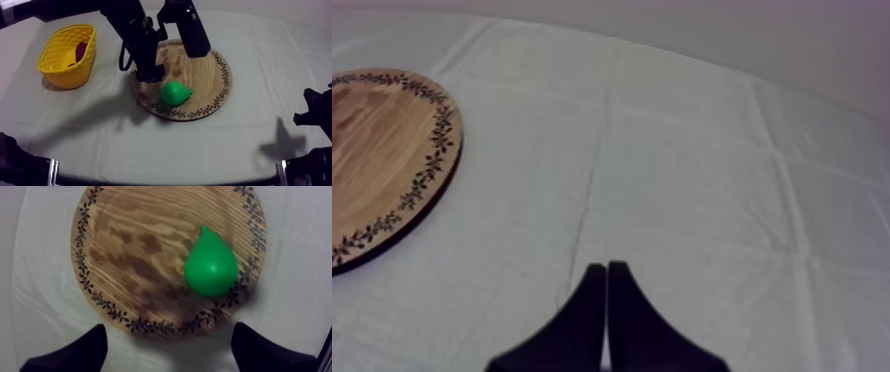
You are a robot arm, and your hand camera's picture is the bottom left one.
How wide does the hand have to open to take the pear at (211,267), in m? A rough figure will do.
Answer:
0.07 m.
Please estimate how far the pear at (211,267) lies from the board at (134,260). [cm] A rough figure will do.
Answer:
13 cm.
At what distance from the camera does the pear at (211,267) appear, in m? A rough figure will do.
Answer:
0.23 m.
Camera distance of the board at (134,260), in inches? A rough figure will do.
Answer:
12 in.
